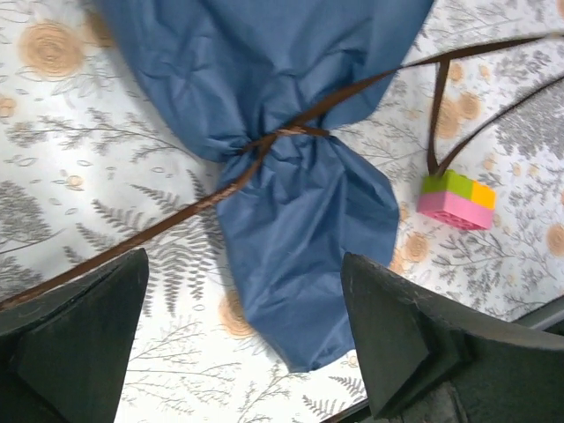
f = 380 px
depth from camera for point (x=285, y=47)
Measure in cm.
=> 22.0 cm
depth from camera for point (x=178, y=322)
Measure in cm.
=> 27.7 cm
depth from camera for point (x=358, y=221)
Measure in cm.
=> 28.9 cm
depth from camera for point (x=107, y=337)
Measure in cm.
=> 10.3 cm
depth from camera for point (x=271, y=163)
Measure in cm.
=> 26.3 cm
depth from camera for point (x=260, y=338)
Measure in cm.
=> 30.5 cm
